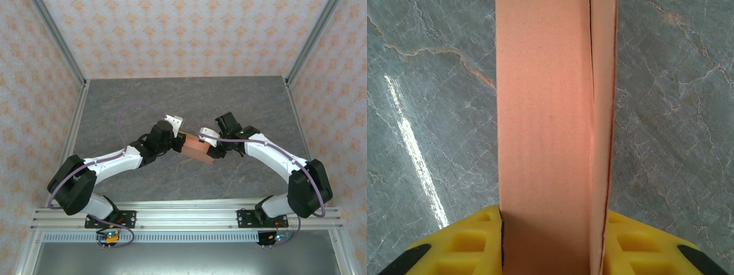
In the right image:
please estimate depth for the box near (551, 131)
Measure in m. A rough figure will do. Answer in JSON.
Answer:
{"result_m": 0.08}
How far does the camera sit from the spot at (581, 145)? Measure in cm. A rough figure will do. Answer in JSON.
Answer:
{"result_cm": 8}
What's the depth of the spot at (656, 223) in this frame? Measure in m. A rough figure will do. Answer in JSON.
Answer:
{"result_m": 0.19}
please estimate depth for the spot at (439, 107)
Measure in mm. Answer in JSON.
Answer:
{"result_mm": 183}
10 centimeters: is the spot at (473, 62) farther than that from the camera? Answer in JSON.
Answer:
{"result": true}
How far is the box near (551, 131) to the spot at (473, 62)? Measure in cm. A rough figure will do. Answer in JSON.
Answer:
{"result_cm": 14}
